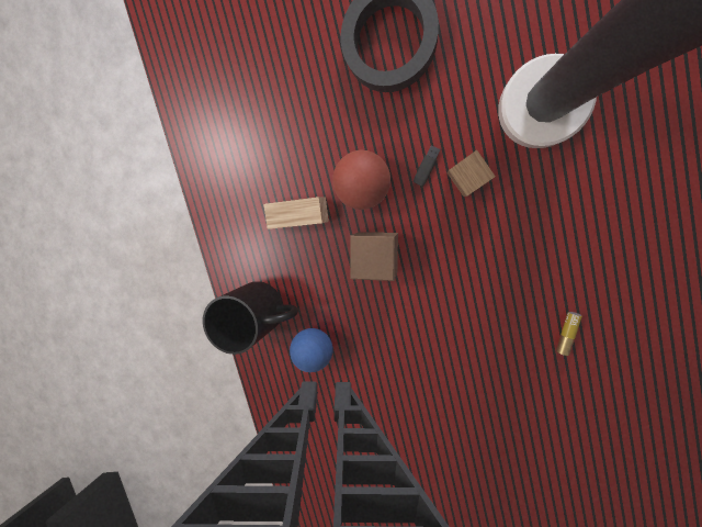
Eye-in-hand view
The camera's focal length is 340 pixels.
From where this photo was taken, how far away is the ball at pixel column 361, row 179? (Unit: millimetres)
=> Roughly 361 millimetres.
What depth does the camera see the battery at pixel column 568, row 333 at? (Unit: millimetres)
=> Roughly 394 millimetres.
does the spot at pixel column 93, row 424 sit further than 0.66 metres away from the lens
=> yes
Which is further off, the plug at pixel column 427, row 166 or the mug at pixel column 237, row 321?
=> The more distant is the mug.
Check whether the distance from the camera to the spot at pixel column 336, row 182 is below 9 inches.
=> no
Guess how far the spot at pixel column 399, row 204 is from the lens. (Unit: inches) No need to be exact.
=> Somewhere near 17 inches.
